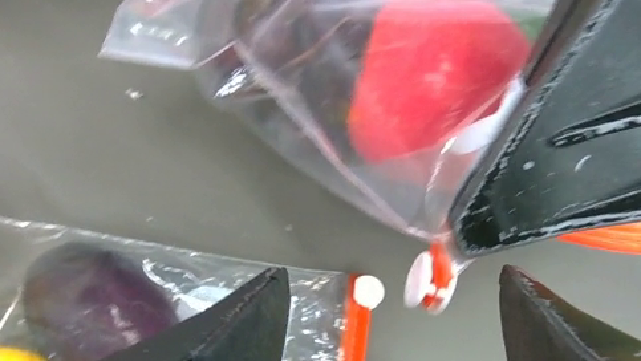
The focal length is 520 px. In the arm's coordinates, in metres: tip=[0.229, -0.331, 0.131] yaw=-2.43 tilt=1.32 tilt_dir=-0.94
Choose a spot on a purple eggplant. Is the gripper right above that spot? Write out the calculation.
Purple eggplant: at (85, 292)
Where the gripper would land: (328, 346)
Offset right in the picture ≈ -0.098 m
Offset up in the picture ≈ 0.008 m
Picture right, in the arm's axes = (cos(yaw), sin(yaw)) = (cos(-2.43), sin(-2.43)) = (-0.757, -0.653)
Picture up, in the arm's axes = (-sin(yaw), cos(yaw)) = (0.653, -0.757)
Move = offset right × picture right + offset up × picture up = -0.098 × (-0.757, -0.653) + 0.008 × (0.653, -0.757) = (0.079, 0.058) m
Target = tip + move = (0.229, -0.331) + (0.079, 0.058) = (0.308, -0.273) m
Distance to move = √(0.079² + 0.058²) = 0.098 m
Lined up (within 0.02 m)? 0.098 ≥ 0.02, so no
